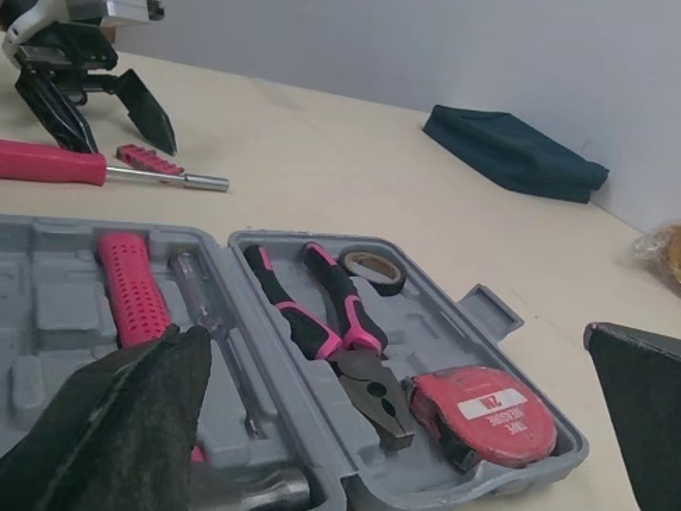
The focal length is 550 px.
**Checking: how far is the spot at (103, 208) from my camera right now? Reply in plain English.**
Approximately 34.7 cm.

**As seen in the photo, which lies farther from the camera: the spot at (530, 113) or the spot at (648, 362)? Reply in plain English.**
The farther one is the spot at (530, 113).

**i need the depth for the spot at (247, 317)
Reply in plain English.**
Roughly 25.5 cm from the viewpoint.

